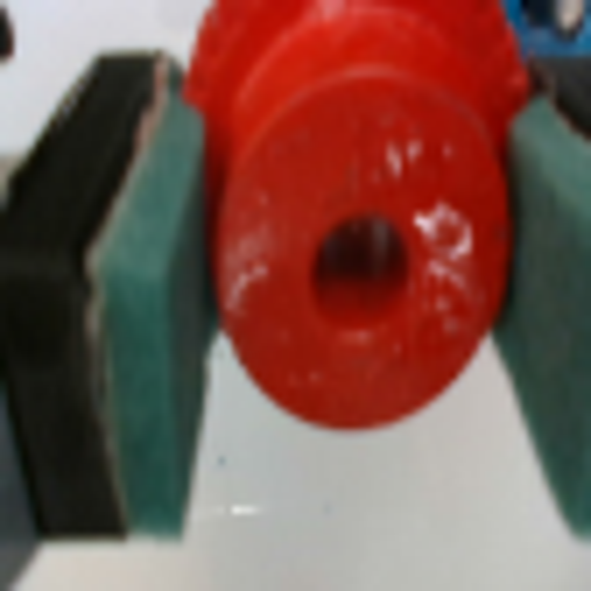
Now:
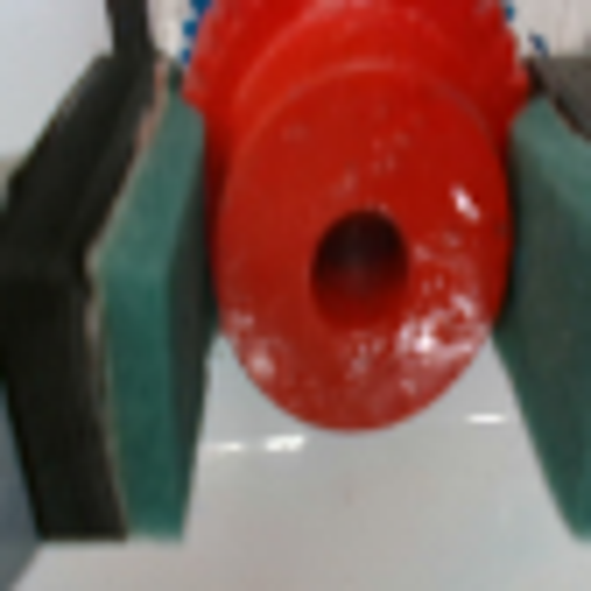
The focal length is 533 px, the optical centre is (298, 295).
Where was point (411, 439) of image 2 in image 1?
[445, 442]
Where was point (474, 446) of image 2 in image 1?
[499, 443]
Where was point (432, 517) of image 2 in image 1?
[462, 507]
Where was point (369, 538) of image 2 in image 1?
[406, 531]
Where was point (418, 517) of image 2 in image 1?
[449, 508]
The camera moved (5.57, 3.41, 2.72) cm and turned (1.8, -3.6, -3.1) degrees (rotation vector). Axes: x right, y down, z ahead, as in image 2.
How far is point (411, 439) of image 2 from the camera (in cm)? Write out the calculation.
Match in image 1: (445, 442)
Lens distortion: too large to triangulate
Estimated depth: about 37.5 cm
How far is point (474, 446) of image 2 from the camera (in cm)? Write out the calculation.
Match in image 1: (499, 443)
Lens distortion: too large to triangulate
Estimated depth: about 37.8 cm
